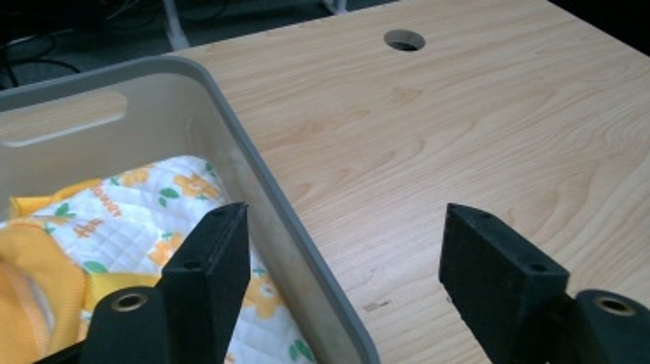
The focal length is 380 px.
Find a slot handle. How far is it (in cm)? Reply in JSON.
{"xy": [56, 118], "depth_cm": 25.3}
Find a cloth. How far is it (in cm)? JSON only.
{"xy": [139, 210], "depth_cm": 24.3}
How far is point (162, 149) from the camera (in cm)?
30.2
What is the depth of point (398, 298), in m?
0.257
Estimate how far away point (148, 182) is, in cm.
24.7
